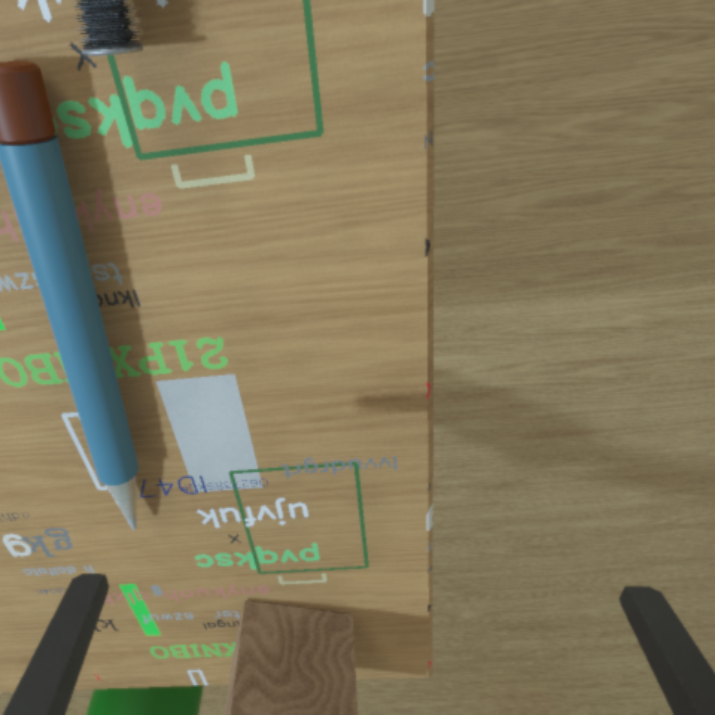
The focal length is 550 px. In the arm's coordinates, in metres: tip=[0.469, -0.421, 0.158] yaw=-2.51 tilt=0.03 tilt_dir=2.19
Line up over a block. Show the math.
Block: pixel (292, 662)
Where the gripper would land: (349, 400)
Offset right in the image ~ -0.018 m
Offset up in the image ~ -0.107 m
Image right, in the arm's axes = (cos(yaw), sin(yaw)) = (cos(-2.51), sin(-2.51)) = (-0.807, -0.590)
Image up, in the arm's axes = (-sin(yaw), cos(yaw)) = (0.590, -0.807)
Move = offset right * image right + offset up * image up = -0.018 * (-0.807, -0.590) + (-0.107) * (0.590, -0.807) = (-0.049, 0.097) m
Goal = tip + move = (0.469, -0.421) + (-0.049, 0.097) = (0.420, -0.324) m
Length of the move = sqrt((-0.049)**2 + 0.097**2) = 0.109 m
Lined up to begin with (within 0.02 m)? 0.109 >= 0.02, so no
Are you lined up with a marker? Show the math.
Marker: pixel (60, 264)
Where the gripper would land: (349, 400)
Offset right in the image ~ -0.071 m
Offset up in the image ~ 0.049 m
Image right, in the arm's axes = (cos(yaw), sin(yaw)) = (cos(-2.51), sin(-2.51)) = (-0.807, -0.590)
Image up, in the arm's axes = (-sin(yaw), cos(yaw)) = (0.590, -0.807)
Move = offset right * image right + offset up * image up = -0.071 * (-0.807, -0.590) + 0.049 * (0.590, -0.807) = (0.086, 0.002) m
Goal = tip + move = (0.469, -0.421) + (0.086, 0.002) = (0.555, -0.419) m
Length of the move = sqrt(0.086**2 + 0.002**2) = 0.086 m
Lined up (within 0.02 m)? 0.086 >= 0.02, so no
